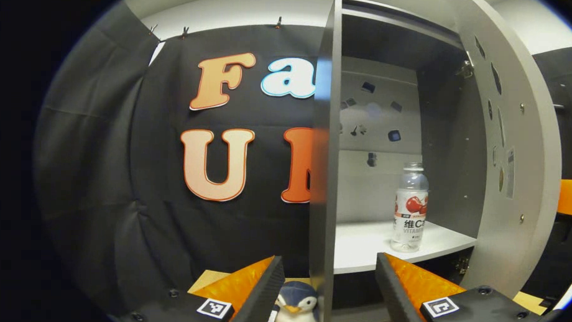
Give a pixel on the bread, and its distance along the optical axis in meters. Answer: This photo doesn't show any bread.
